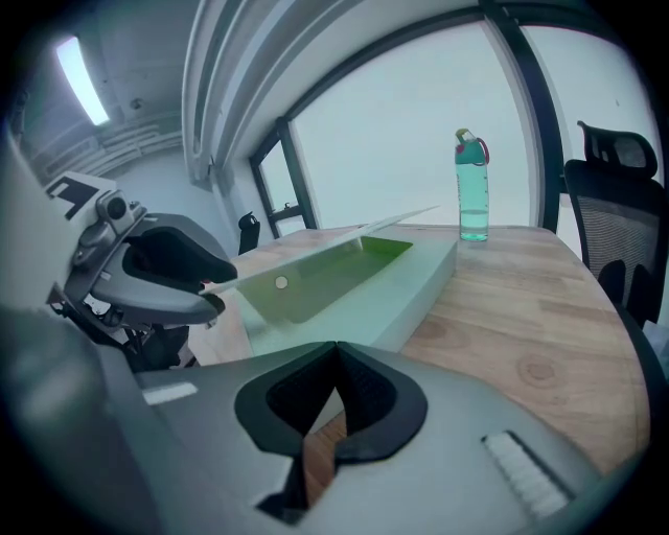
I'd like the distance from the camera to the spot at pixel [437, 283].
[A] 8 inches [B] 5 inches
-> [A] 8 inches
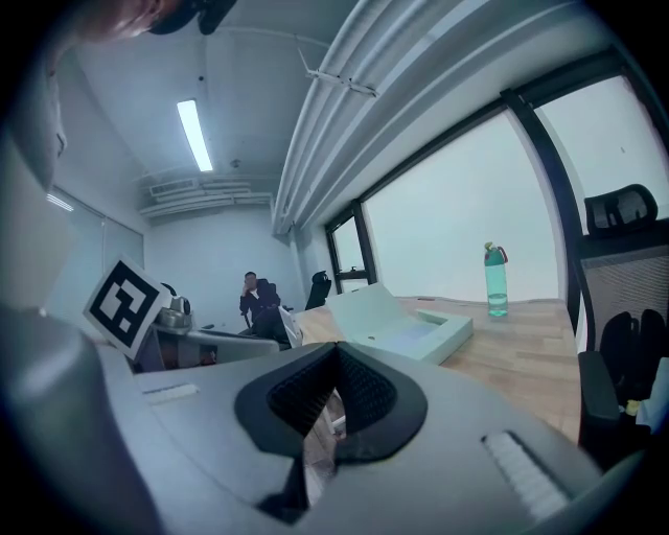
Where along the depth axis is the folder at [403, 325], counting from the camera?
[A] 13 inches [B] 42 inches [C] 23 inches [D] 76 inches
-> [C] 23 inches
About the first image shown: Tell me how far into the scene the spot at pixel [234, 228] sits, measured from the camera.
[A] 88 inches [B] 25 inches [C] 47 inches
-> [A] 88 inches
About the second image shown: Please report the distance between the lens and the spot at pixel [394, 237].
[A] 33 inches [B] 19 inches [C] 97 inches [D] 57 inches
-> [D] 57 inches
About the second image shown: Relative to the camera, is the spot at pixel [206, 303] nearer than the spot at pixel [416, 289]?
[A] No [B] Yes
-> [A] No
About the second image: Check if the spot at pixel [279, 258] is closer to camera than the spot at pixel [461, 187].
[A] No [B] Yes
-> [A] No
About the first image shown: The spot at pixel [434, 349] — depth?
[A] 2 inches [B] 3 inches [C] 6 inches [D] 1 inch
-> [C] 6 inches
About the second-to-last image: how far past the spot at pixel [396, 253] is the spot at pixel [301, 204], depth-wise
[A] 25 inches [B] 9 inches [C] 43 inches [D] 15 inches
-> [C] 43 inches
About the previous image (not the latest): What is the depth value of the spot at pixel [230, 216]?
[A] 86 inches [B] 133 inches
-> [A] 86 inches
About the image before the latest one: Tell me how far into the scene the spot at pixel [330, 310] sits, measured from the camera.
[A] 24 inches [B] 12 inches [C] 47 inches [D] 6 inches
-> [D] 6 inches
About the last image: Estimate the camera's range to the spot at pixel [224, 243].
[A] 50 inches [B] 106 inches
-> [B] 106 inches
